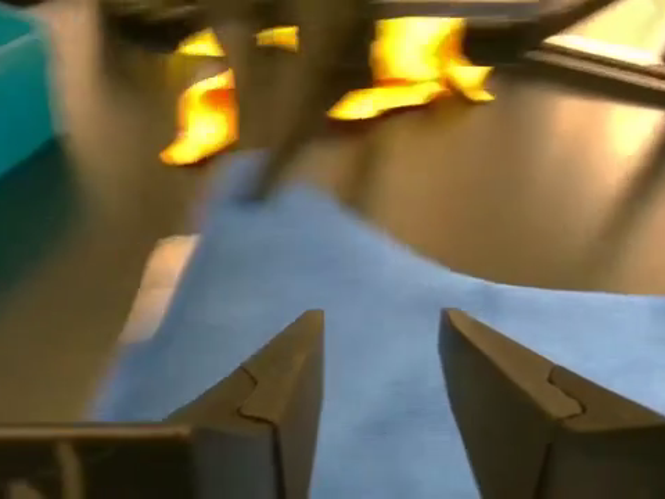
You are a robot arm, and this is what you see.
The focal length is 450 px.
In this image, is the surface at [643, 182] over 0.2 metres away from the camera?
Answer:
yes
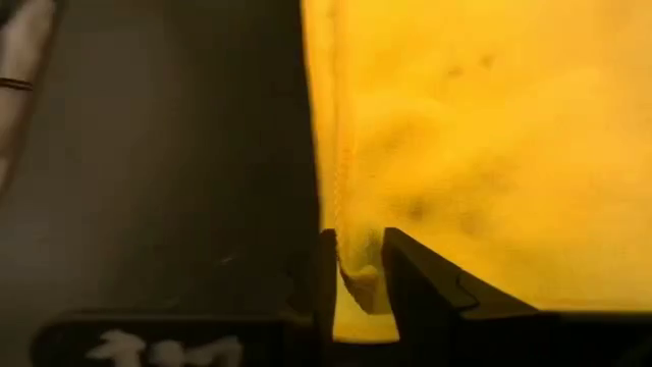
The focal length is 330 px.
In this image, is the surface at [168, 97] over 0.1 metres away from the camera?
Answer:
yes
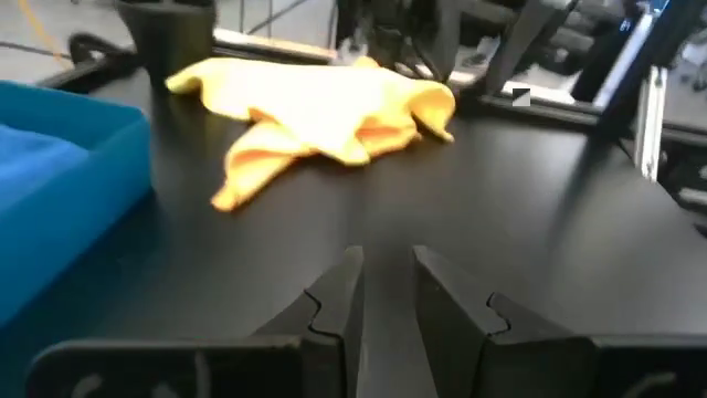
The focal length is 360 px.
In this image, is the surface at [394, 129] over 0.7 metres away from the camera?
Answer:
no
